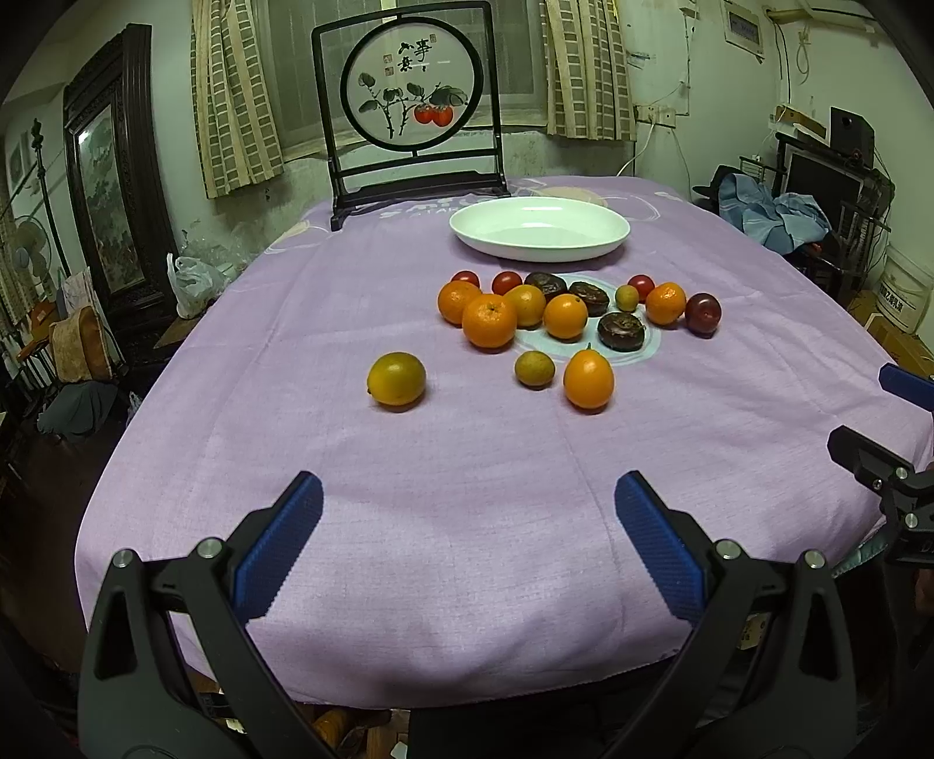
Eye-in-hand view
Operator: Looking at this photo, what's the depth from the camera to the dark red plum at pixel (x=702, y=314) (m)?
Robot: 0.276 m
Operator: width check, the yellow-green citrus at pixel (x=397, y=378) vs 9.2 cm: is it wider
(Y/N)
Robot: N
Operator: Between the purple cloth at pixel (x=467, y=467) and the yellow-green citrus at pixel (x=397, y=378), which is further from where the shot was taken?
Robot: the yellow-green citrus
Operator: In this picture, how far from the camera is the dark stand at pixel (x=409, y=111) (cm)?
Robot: 56.3 cm
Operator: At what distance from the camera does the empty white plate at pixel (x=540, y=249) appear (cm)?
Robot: 37.3 cm
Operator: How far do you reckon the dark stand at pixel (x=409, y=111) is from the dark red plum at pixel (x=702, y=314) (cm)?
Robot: 63.0 cm
